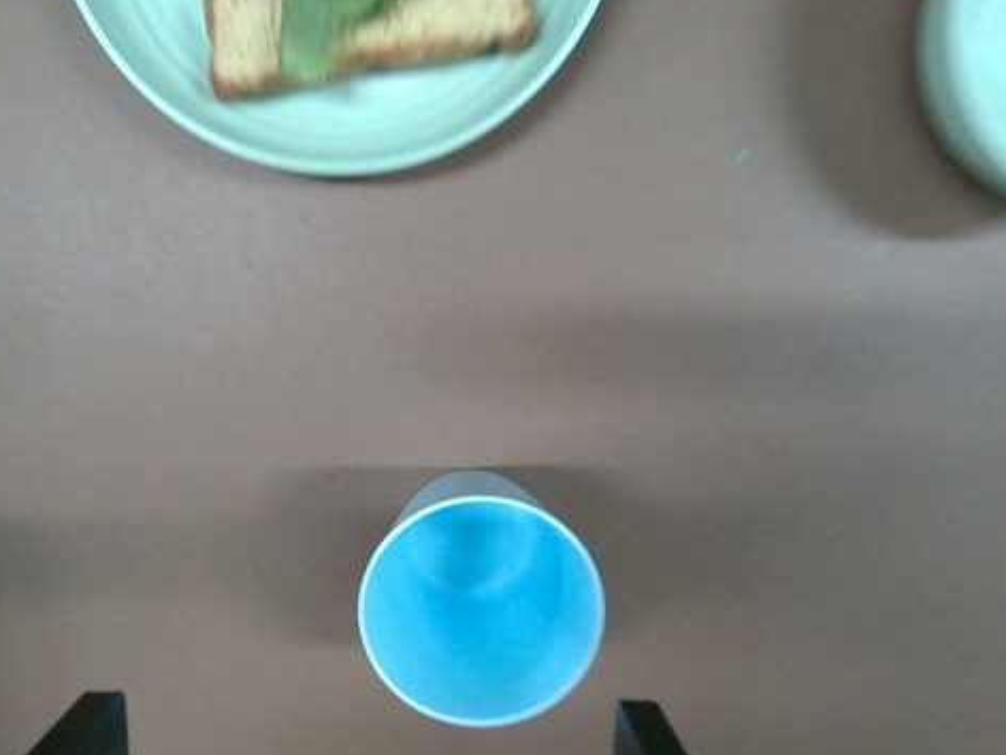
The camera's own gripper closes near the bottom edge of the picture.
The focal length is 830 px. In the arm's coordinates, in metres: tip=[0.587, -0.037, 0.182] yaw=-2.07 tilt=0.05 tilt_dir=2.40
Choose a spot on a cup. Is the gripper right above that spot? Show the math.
Cup: pixel (482, 598)
Spot straight below the gripper: (404, 524)
Offset right in the image ≈ 0.031 m
Offset up in the image ≈ -0.032 m
Image right, in the arm's axes = (cos(yaw), sin(yaw)) = (cos(-2.07), sin(-2.07)) = (-0.479, -0.878)
Image up, in the arm's axes = (-sin(yaw), cos(yaw)) = (0.878, -0.479)
Move = offset right * image right + offset up * image up = 0.031 * (-0.479, -0.878) + (-0.032) * (0.878, -0.479) = (-0.043, -0.012) m
Target = tip + move = (0.587, -0.037) + (-0.043, -0.012) = (0.544, -0.049) m
Length of the move = sqrt((-0.043)^2 + (-0.012)^2) = 0.045 m
Lined up (within 0.02 m)? 0.045 >= 0.02, so no
